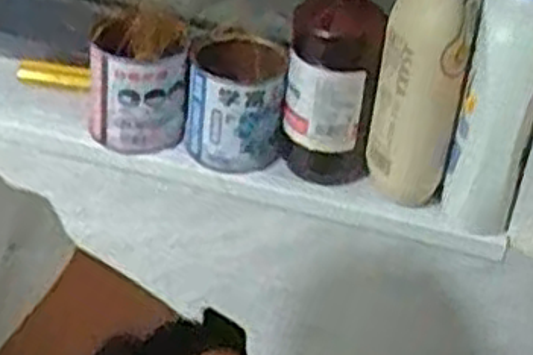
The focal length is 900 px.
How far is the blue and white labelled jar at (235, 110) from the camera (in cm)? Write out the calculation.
Endpoints: (237, 30), (237, 174)
Physical span ≈ 11.1 cm
Span in the image = 174 - 30 = 144 px
Depth = focal length · physical span / span in the image = 900 · 11.1 / 144 = 69.4 cm
